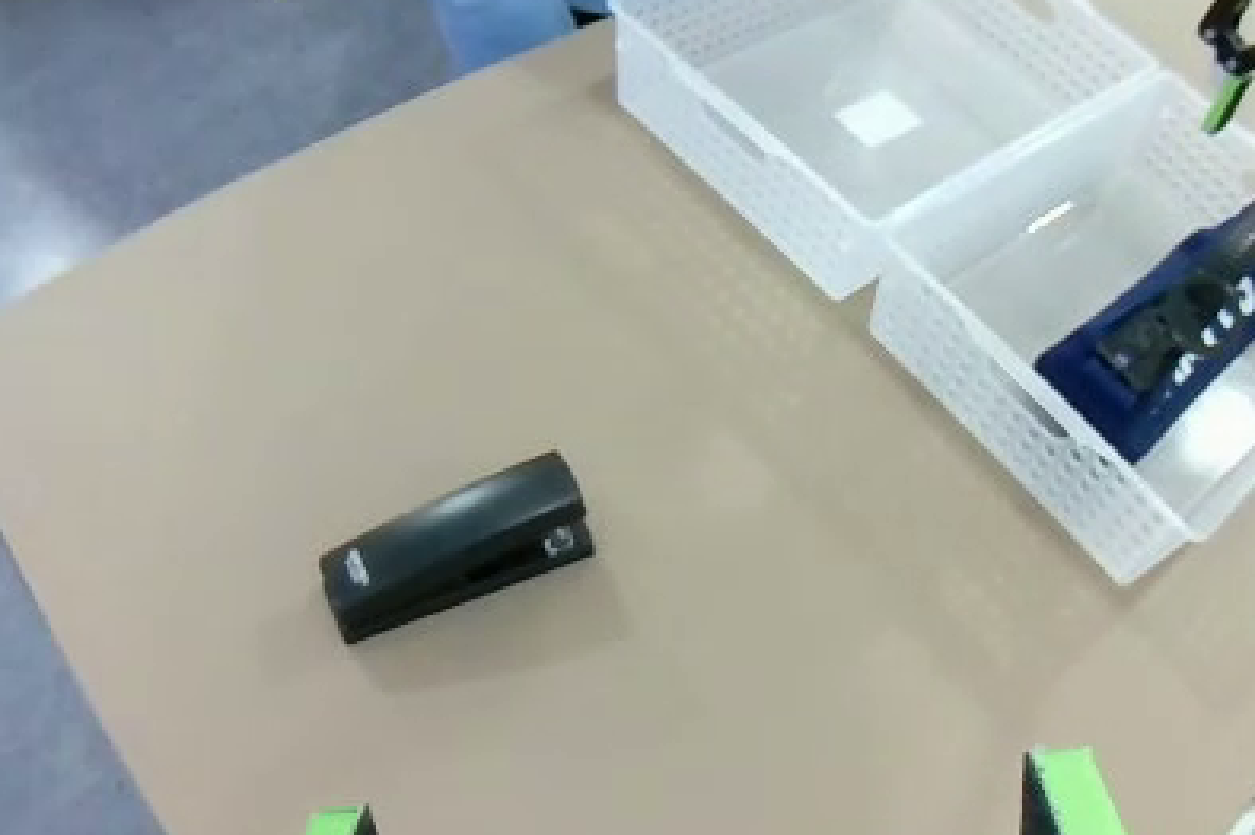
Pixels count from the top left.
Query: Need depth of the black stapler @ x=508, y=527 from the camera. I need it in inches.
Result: 18.9 inches.
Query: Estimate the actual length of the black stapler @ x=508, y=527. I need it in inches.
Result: 4.5 inches.
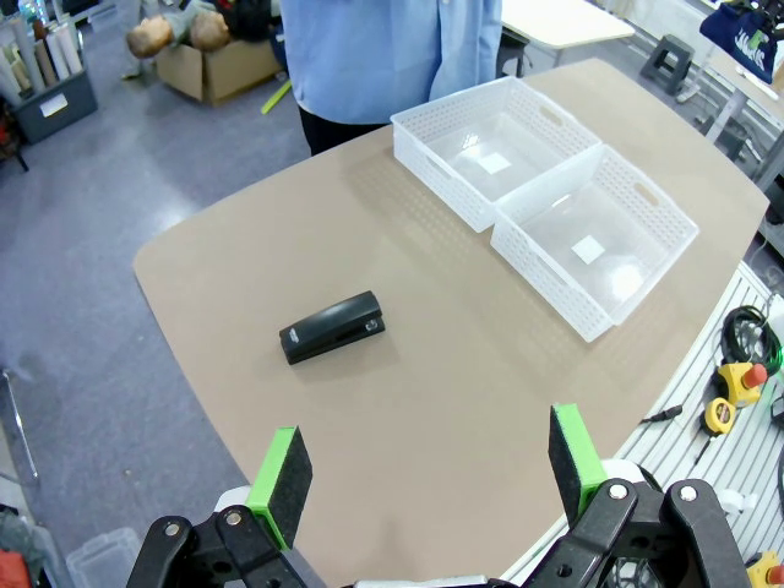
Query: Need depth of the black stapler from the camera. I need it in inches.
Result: 18.9 inches.
